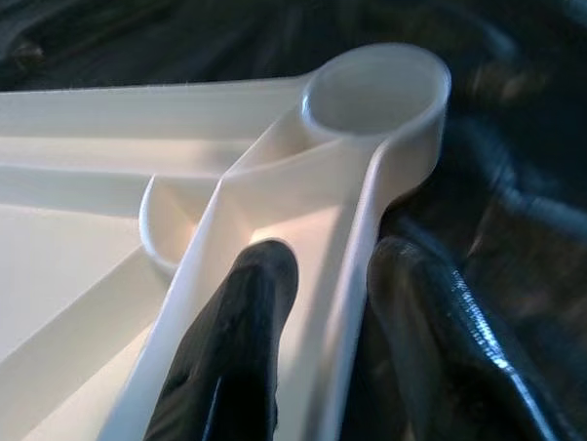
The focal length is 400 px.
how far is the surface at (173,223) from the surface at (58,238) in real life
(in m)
0.069 m
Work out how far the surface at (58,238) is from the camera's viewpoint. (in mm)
184 mm
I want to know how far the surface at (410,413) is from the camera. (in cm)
7.9 cm
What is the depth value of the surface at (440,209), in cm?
13.8 cm
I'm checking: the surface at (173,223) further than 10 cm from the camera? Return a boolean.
true
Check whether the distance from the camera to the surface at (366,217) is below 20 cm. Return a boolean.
true
